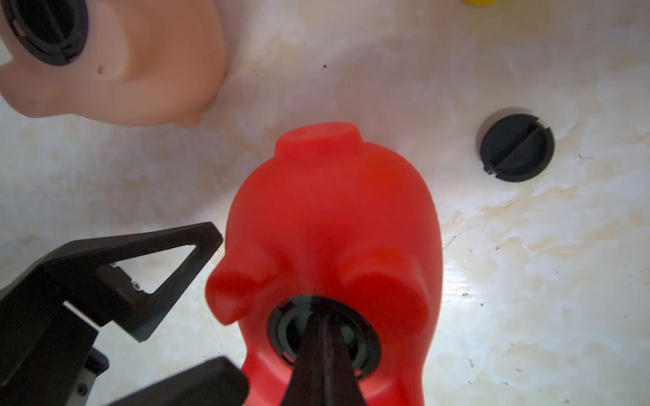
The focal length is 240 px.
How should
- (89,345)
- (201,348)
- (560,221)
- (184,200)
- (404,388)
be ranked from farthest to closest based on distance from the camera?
(201,348) → (184,200) → (560,221) → (89,345) → (404,388)

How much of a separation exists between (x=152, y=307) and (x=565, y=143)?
0.269 meters

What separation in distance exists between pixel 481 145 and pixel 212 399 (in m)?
0.173

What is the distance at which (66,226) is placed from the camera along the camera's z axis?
0.254 metres

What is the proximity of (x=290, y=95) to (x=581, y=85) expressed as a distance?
0.179m

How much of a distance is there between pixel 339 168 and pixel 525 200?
138 millimetres

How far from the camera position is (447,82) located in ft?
0.497

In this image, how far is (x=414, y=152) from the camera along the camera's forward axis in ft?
0.536

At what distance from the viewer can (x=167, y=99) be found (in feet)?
0.421

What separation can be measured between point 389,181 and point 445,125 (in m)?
0.095

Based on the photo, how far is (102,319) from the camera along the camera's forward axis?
0.140 m

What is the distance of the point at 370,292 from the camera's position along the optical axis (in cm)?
7.8

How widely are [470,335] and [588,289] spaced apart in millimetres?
75

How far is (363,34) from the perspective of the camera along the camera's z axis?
158 millimetres

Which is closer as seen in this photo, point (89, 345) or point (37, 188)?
point (89, 345)

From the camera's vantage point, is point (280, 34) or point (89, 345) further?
point (280, 34)

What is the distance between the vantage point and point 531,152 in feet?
0.470

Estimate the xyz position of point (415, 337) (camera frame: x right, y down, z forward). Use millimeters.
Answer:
(32, 43, 86)

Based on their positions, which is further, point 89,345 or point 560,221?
point 560,221

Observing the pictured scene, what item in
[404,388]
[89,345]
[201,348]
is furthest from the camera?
[201,348]

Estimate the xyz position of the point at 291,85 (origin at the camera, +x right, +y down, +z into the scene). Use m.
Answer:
(-0.025, -0.082, 0.175)

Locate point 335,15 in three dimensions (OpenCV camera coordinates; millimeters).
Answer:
(7, -121, 160)

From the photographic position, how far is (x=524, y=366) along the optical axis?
0.171m
